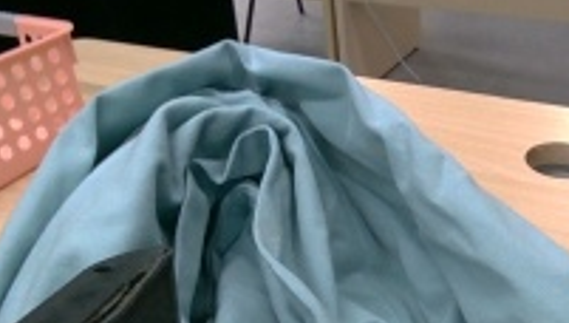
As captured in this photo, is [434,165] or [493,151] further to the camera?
[493,151]

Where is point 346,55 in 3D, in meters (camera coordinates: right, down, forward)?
(0.202, -0.328, 1.961)

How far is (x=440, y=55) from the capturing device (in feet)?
7.646

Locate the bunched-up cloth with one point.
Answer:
(352, 318)

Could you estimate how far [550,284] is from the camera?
0.171 m

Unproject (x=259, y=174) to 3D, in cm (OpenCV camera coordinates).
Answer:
(-0.9, 0.6, 25.6)

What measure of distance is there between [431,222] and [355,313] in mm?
43

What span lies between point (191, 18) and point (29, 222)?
4.630 feet

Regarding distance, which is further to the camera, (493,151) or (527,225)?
(493,151)

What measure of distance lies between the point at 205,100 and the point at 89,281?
0.163 metres

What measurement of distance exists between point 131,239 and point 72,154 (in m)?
0.064

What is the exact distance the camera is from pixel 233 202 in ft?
0.840

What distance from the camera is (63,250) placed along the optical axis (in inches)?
7.56

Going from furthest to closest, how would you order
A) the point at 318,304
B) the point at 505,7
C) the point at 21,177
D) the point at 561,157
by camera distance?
the point at 505,7 → the point at 21,177 → the point at 561,157 → the point at 318,304

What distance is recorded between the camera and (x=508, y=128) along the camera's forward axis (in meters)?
0.447

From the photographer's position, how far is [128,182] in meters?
0.206

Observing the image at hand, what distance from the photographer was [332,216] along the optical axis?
10.10 inches

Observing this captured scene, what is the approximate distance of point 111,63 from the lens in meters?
0.654
